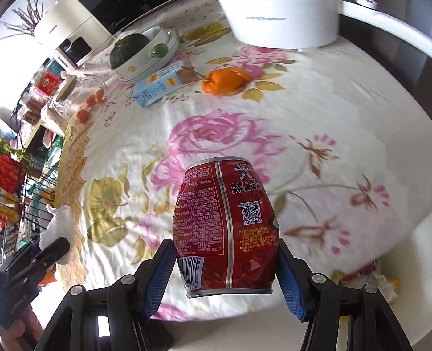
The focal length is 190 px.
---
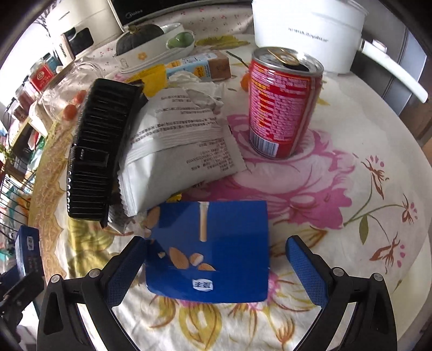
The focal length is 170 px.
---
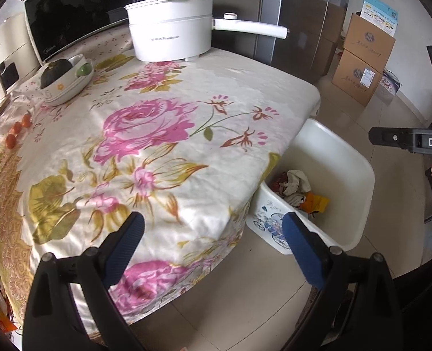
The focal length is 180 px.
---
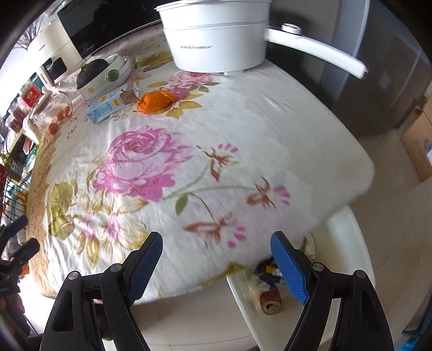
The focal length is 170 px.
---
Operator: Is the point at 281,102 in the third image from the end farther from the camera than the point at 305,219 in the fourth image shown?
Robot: No.
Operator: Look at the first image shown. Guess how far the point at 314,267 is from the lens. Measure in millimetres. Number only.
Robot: 141
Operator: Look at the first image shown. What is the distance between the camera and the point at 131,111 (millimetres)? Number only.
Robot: 348
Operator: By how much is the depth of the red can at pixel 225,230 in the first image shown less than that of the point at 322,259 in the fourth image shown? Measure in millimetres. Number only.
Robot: 220
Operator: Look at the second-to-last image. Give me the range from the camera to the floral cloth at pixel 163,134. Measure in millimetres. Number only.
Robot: 234
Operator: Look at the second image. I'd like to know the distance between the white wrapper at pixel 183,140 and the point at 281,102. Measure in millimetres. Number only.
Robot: 68
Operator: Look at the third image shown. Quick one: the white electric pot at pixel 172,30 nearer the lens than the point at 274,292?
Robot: Yes.
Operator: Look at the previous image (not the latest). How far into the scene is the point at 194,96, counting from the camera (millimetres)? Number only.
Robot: 283
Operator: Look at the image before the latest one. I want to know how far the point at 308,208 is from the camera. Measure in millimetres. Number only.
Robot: 401
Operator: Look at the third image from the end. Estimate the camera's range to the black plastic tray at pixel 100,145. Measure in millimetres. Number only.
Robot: 85
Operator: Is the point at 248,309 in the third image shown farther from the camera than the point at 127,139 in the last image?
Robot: Yes.
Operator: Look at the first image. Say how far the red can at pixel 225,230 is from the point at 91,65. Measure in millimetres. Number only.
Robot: 642
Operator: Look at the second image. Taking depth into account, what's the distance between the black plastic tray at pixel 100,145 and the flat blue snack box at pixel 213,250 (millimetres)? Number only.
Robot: 103
